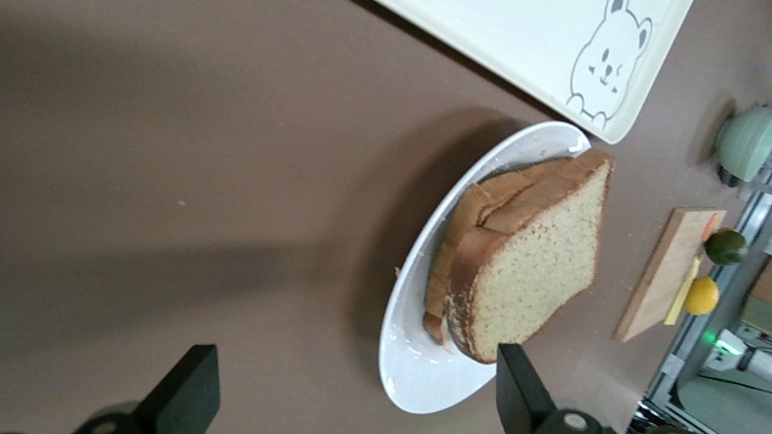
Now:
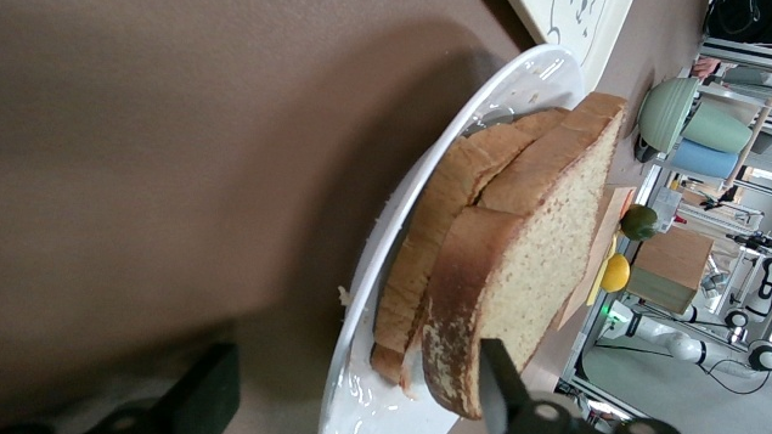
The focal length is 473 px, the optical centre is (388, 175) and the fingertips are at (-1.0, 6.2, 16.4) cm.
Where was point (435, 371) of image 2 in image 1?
[453, 325]
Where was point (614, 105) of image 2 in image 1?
[600, 159]
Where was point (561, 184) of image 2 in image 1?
[542, 215]
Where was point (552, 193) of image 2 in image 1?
[534, 221]
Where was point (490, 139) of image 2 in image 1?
[498, 184]
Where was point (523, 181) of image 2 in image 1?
[513, 213]
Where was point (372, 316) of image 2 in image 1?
[423, 292]
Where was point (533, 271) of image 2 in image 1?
[525, 271]
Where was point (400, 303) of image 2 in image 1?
[439, 284]
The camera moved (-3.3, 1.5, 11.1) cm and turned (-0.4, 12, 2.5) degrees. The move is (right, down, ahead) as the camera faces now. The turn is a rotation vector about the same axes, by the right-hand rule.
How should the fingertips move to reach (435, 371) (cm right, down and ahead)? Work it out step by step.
Match in image 1: (453, 325)
Lens distortion: small
Without the rotation = (453, 325) rotated by (0.4, -12, -2.5) degrees = (360, 319)
Shift in x = 360 − 435 = -75 px
Pixels from centre = 360 − 388 = -28 px
Depth = (focal length × move right − pixels from centre × move ahead) ÷ shift = (473 × (-3.3) − (-28) × 11.1) ÷ (-75) = (-1560.9 − (-310.8)) ÷ (-75) = -1250.1 ÷ (-75) = 16.7 cm
Right of the camera = (x − centre x) × depth ÷ focal length = (435 − 388) × 16.7 ÷ 473 = 1.7 cm
Down from the camera = (y − centre y) × depth ÷ focal length = (371 − 175) × 16.7 ÷ 473 = 6.9 cm
From the fingertips = (right, down, depth) − fingertips = (1.7, 6.9, 16.7) − (-1.0, 6.2, 16.4) = (2.7, 0.7, 0.3) cm
Would the fingertips close on that exact spot? maybe
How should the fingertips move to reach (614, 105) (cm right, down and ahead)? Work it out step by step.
Match in image 1: (600, 159)
Lens distortion: small
Without the rotation = (600, 159) rotated by (0.4, -12, -2.5) degrees = (489, 150)
Shift in x = 489 − 614 = -125 px
Pixels from centre = 489 − 388 = 101 px
Depth = (focal length × move right − pixels from centre × move ahead) ÷ shift = (473 × (-3.3) − 101 × 11.1) ÷ (-125) = (-1560.9 − 1121.1) ÷ (-125) = -2682 ÷ (-125) = 21.5 cm
Right of the camera = (x − centre x) × depth ÷ focal length = (614 − 388) × 21.5 ÷ 473 = 10.3 cm
Down from the camera = (y − centre y) × depth ÷ focal length = (105 − 175) × 21.5 ÷ 473 = -3.2 cm
From the fingertips = (right, down, depth) − fingertips = (10.3, -3.2, 21.5) − (-1.0, 6.2, 16.4) = (11.3, -9.4, 5.1) cm
Would the fingertips close on that exact spot? no
